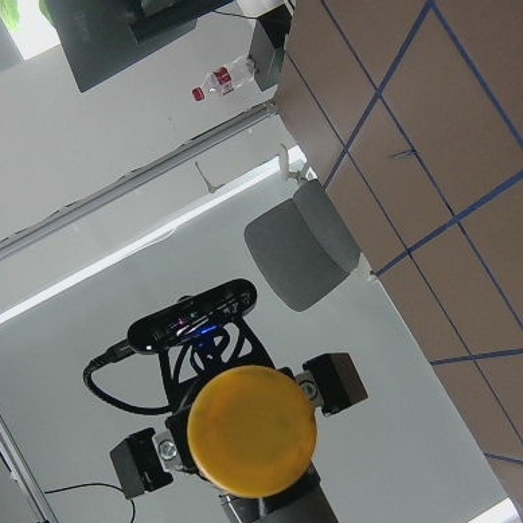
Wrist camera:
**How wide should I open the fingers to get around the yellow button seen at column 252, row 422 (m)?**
0.039 metres

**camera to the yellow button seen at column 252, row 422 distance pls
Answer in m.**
0.190 metres

